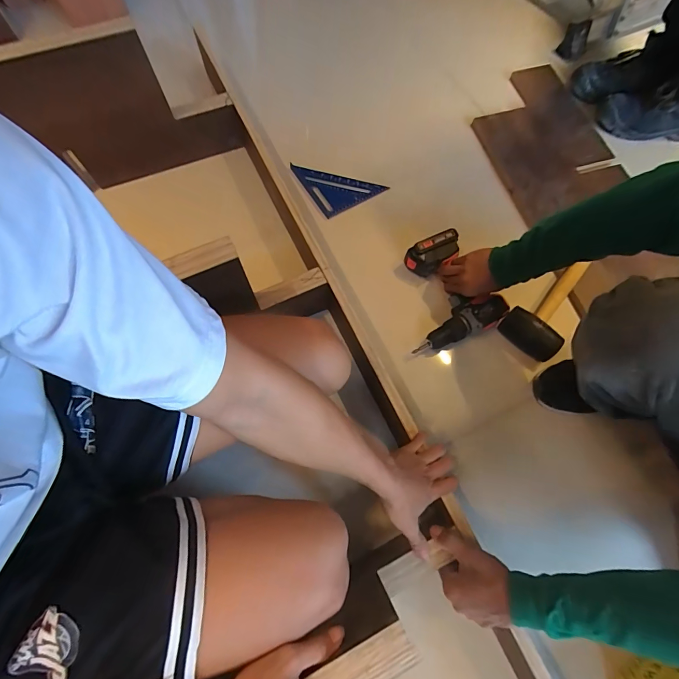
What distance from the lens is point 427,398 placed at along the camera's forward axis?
76.9 cm

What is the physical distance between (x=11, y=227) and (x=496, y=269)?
25.96 inches

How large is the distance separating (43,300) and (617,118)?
119.9 cm

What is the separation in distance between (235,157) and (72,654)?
907 mm

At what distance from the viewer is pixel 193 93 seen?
137.7 centimetres

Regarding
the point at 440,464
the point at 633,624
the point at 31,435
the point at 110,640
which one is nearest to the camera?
the point at 110,640

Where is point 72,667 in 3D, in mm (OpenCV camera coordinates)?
(-214, 264, 295)

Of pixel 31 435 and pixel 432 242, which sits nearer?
pixel 31 435

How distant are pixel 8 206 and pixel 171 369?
0.406ft

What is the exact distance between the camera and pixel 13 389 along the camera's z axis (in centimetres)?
33.5

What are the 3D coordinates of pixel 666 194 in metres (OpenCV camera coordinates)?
(0.373, -0.166, 0.418)

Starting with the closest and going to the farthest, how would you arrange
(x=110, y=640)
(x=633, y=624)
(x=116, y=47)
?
(x=110, y=640) → (x=633, y=624) → (x=116, y=47)

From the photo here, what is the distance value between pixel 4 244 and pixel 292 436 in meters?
0.258

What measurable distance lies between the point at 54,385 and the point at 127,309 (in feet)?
0.767

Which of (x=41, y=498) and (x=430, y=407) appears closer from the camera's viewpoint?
(x=41, y=498)

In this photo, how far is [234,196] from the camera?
87.4 centimetres

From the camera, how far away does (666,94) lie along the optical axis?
2.710ft

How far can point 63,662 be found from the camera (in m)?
0.293

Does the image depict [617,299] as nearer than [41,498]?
No

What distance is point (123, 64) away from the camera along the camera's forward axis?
0.716 metres

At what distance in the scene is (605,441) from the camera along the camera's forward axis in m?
0.680

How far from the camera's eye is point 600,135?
0.903 metres

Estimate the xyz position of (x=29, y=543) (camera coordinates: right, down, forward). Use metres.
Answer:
(-0.281, 0.185, 0.333)
